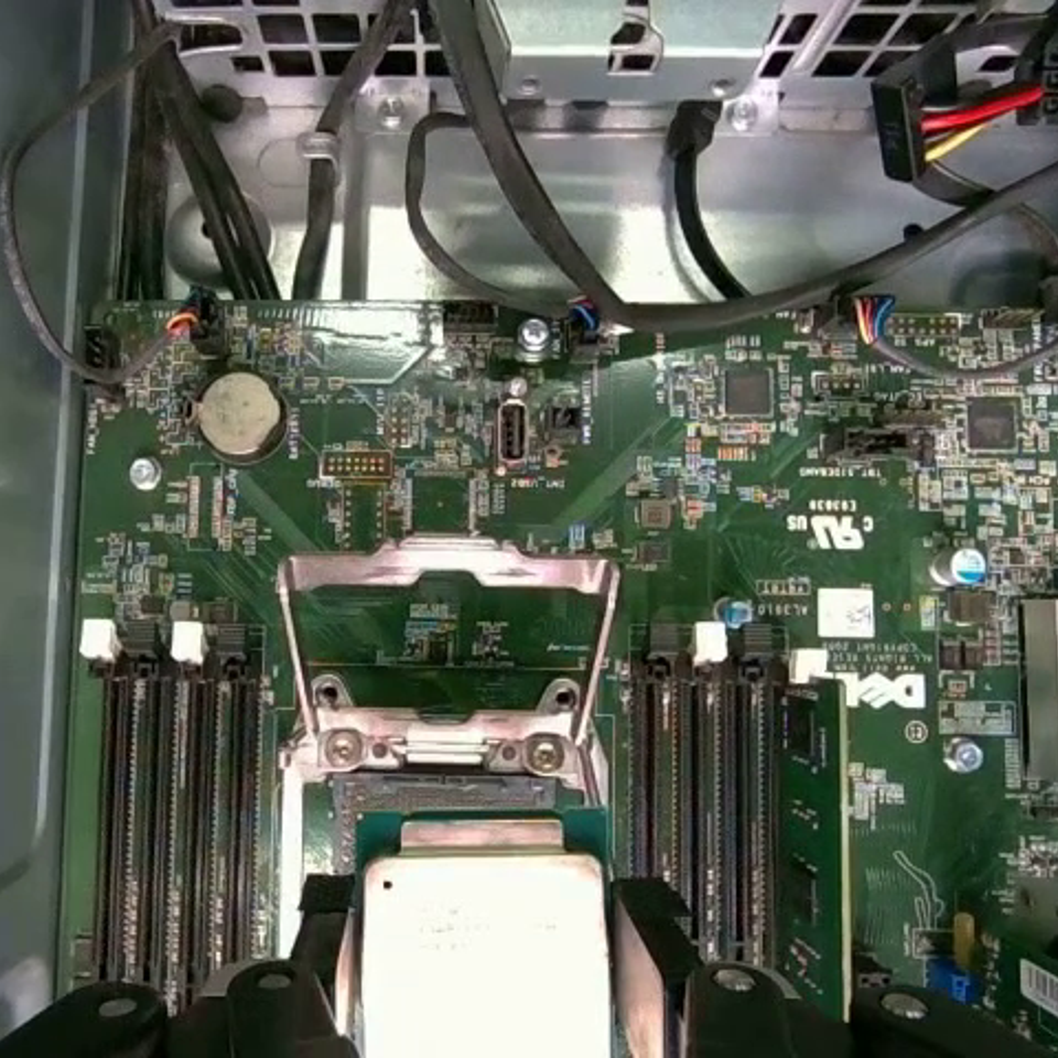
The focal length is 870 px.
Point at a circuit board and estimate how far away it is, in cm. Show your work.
Position in the image: (827, 527)
Edges: (83, 657), (1022, 686)
Span in pixels = sqrt((1022 - 83)^2 + (686 - 657)^2) = 939 px
Actual span ≈ 21.7 cm
Depth = focal length * actual span / span in pixels = 870 * 21.7 / 939 = 20.1 cm
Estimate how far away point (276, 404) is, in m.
0.208
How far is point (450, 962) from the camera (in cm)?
14.4
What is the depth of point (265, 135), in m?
0.240
